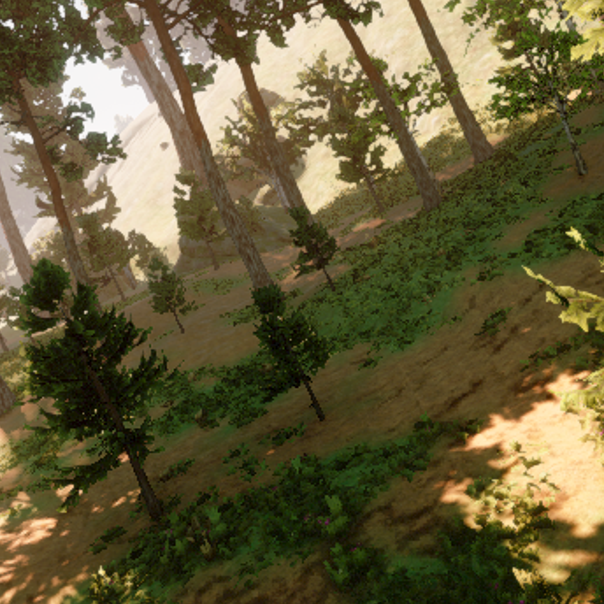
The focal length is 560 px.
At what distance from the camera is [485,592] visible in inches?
304

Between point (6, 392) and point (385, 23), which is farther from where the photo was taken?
point (385, 23)

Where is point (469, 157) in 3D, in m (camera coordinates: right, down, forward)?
(9.15, -8.09, 30.74)

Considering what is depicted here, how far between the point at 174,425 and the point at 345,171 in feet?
53.4

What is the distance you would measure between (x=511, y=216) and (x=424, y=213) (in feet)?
18.2

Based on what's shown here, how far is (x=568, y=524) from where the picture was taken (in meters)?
8.09

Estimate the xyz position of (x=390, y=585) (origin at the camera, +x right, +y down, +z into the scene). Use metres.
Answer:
(1.15, 3.74, 8.47)

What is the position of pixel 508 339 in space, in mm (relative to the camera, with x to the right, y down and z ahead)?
(4759, 755, 13849)

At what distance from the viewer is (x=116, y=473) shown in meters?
17.0

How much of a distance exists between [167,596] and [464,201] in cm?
1785

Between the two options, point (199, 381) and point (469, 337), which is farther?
point (199, 381)

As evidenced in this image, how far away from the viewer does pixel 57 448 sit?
20.5m

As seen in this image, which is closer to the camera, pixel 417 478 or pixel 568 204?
pixel 417 478

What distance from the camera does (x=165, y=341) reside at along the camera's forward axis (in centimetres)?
2605

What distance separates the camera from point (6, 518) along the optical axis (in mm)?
16346

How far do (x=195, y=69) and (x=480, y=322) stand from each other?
17270 millimetres

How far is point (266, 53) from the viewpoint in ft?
236

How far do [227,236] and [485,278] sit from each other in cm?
1839

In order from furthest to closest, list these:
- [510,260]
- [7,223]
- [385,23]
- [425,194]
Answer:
[385,23] > [7,223] > [425,194] > [510,260]

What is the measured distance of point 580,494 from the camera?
8446 mm

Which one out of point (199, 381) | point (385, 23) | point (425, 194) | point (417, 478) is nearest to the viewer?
point (417, 478)

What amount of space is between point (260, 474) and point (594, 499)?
23.0 ft

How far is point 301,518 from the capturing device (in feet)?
35.4
